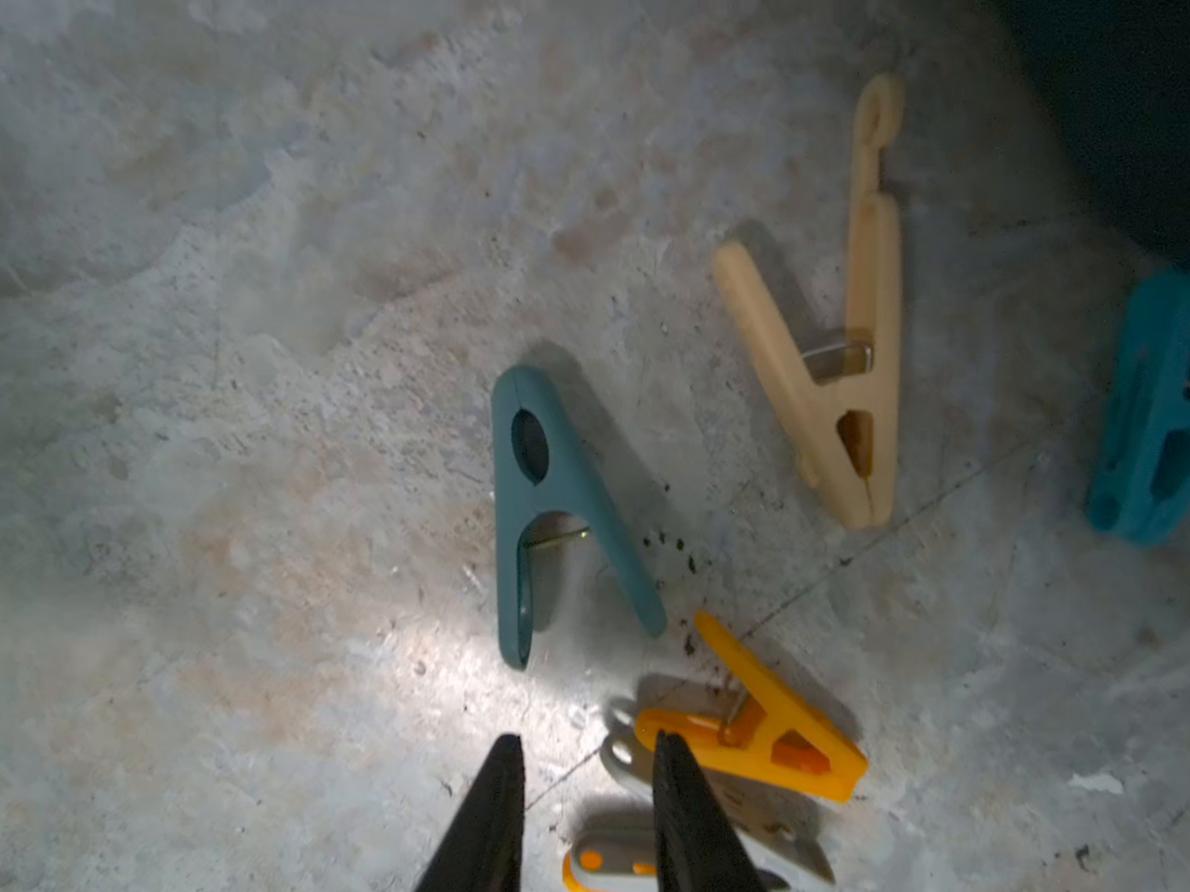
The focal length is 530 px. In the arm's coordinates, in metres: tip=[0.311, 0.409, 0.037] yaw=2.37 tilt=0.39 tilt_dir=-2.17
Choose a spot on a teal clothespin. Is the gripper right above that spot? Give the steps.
Teal clothespin: pixel (546, 474)
Where the gripper would land: (582, 690)
Gap right in the picture: about -0.008 m
Gap up in the picture: about 0.048 m
Picture right, in the arm's axes = (cos(yaw), sin(yaw)) = (cos(2.37), sin(2.37)) = (-0.717, 0.697)
Picture up, in the arm's axes = (-sin(yaw), cos(yaw)) = (-0.697, -0.717)
Move = gap right * picture right + gap up * picture up = -0.008 * (-0.717, 0.697) + 0.048 * (-0.697, -0.717) = (-0.028, -0.040) m
Target = tip + move = (0.311, 0.409) + (-0.028, -0.040) = (0.283, 0.369) m
Distance to move = sqrt((-0.028)^2 + (-0.040)^2) = 0.049 m
Lined up (within 0.02 m)? 0.049 >= 0.02, so no
